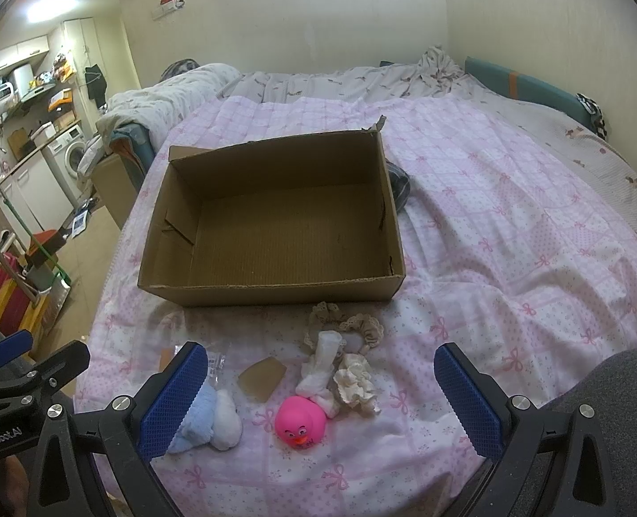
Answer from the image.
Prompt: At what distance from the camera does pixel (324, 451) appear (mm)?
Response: Pixel (324, 451) sits about 194 mm away.

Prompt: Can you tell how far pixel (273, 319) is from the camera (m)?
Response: Maybe 0.304 m.

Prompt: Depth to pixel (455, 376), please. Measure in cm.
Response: Estimated at 8.3 cm.

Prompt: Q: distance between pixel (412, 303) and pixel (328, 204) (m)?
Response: Close to 0.184 m.

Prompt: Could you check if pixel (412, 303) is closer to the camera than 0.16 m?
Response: Nope

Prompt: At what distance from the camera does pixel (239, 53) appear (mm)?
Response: I'd estimate 1336 mm.

